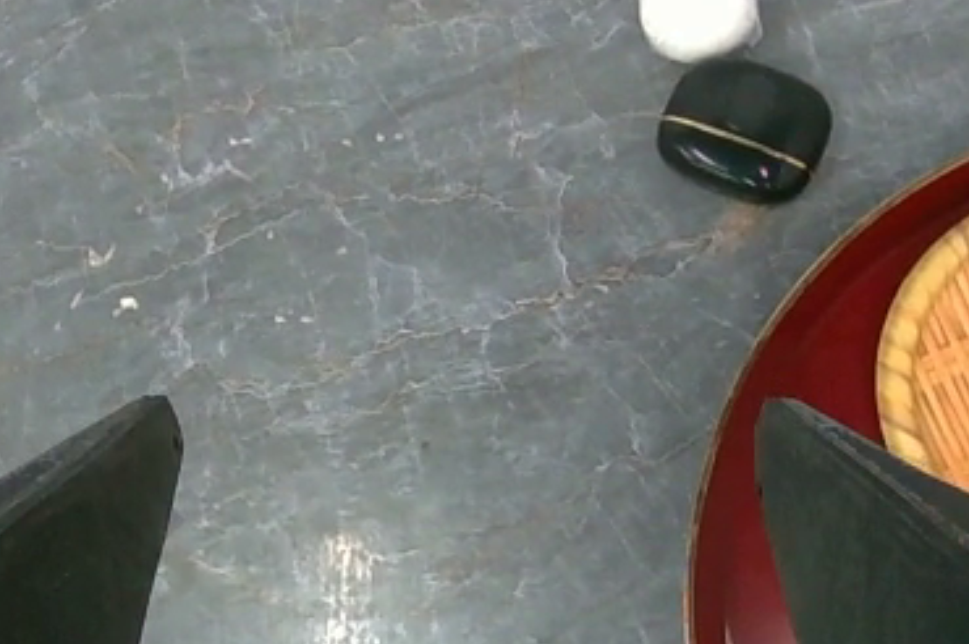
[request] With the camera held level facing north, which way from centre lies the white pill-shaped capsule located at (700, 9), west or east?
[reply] East.
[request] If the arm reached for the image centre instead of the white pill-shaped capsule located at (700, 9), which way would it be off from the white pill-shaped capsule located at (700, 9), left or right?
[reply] Left.
